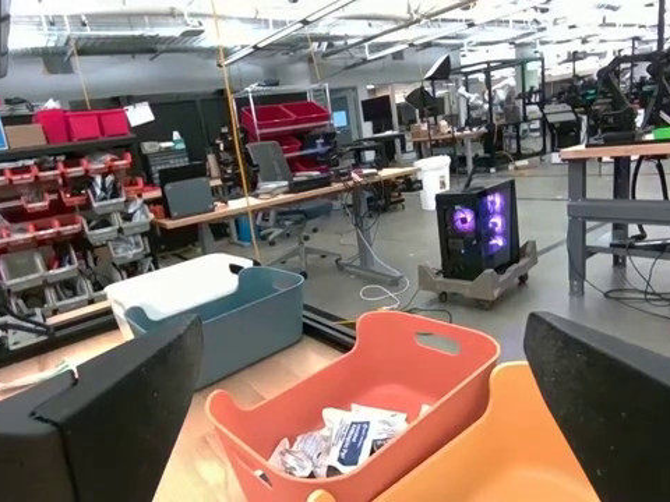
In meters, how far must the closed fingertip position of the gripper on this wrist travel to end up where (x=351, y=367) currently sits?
0.335

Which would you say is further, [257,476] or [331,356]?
[331,356]

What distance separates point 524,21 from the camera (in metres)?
4.838

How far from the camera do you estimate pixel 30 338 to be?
26.44 inches

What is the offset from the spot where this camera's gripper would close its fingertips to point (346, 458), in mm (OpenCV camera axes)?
(2, 133, 222)

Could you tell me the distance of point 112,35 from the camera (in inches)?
166.88

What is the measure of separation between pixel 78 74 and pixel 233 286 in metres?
4.713

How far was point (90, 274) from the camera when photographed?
195.9 centimetres

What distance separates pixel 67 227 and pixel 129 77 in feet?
10.654

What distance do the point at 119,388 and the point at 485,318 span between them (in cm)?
239.6

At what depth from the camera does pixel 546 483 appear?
0.317 m

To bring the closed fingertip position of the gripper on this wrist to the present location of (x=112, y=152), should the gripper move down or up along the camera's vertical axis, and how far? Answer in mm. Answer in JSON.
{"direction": "up", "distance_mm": 456}

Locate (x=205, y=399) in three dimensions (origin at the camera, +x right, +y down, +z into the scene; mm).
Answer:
(-139, 160, 479)

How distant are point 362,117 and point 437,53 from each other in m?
1.242

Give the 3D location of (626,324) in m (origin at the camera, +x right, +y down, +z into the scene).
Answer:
(1.297, 0.327, 2.043)

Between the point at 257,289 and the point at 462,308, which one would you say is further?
the point at 462,308

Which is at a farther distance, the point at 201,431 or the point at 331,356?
the point at 331,356

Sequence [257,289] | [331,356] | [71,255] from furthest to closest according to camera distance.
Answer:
[71,255]
[257,289]
[331,356]

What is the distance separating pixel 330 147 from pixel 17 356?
9.753 ft

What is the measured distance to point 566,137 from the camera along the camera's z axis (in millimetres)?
4262

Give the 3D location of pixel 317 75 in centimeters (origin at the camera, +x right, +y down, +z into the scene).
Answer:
(-18.9, -186.5, 480.9)

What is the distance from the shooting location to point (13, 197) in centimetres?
184.7

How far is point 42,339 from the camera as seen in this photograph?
0.668 m

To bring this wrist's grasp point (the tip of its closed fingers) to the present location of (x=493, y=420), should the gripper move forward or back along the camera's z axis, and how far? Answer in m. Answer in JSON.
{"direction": "forward", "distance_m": 0.211}

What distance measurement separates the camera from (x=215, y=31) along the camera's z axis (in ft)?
14.267

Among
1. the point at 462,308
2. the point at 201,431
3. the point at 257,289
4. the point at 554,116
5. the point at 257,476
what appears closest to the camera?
the point at 257,476
